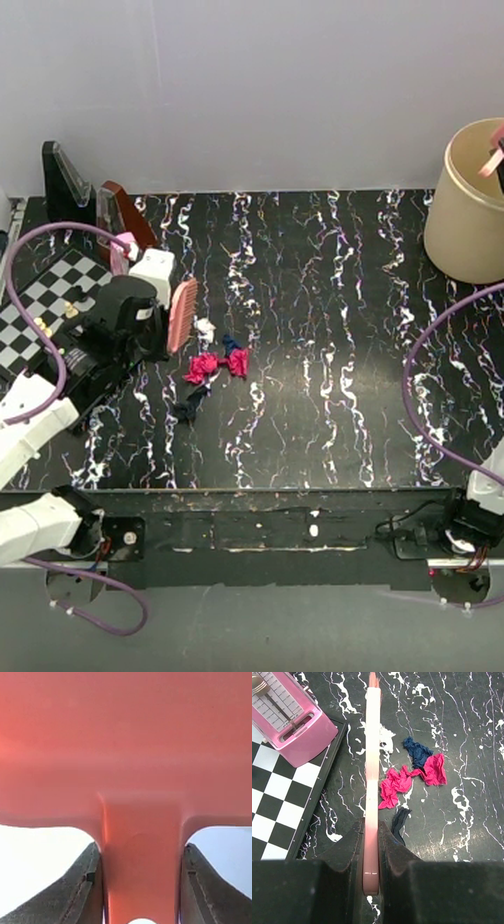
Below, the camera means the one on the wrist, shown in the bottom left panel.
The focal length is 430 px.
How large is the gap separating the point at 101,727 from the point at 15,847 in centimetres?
107.1

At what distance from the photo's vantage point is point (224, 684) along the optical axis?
0.134m

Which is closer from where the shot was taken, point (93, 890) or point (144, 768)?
point (93, 890)

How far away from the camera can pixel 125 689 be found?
13.6 centimetres

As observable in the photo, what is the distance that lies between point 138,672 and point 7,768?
0.051 m

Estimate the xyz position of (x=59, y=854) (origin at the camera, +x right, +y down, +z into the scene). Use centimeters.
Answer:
(-17.1, 14.6, 112.8)

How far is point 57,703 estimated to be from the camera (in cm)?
13.8

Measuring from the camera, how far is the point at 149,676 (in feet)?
0.442

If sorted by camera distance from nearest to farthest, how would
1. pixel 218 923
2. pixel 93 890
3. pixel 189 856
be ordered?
pixel 218 923
pixel 93 890
pixel 189 856

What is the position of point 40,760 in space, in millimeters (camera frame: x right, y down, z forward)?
(-28, -12, 142)

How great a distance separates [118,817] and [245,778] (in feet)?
0.139

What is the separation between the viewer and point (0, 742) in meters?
0.140

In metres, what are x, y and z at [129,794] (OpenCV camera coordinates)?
(0.001, -0.001, 0.134)

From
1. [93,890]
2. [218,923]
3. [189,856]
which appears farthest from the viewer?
[189,856]

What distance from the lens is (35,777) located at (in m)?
0.138

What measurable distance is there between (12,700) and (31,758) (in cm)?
1.9

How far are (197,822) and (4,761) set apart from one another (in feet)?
0.211

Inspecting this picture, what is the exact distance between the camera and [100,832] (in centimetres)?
13.2

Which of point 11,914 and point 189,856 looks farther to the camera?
point 189,856

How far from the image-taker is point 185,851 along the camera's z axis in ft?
0.427

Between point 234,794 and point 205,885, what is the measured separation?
0.134ft

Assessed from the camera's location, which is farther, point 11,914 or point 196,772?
point 196,772

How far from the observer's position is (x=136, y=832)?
13.2 cm
